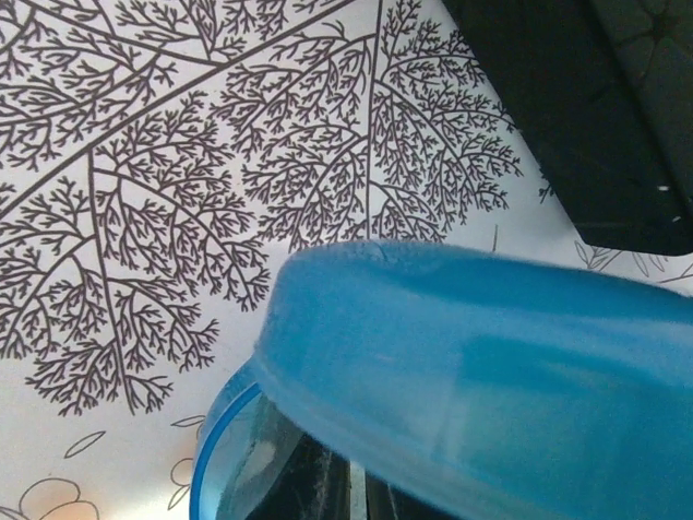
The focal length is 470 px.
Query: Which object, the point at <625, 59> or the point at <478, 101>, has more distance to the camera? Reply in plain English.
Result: The point at <478, 101> is deeper.
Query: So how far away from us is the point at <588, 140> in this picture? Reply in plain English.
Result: The depth is 8.7 centimetres.
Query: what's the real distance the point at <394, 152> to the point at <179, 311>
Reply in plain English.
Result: About 5.2 centimetres.
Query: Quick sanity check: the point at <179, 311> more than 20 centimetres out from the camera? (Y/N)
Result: N
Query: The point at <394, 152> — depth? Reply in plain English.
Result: Approximately 9.6 centimetres.
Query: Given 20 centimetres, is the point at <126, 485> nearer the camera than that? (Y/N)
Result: Y
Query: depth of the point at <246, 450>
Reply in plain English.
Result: The camera is 9.8 centimetres from the point at <246, 450>.
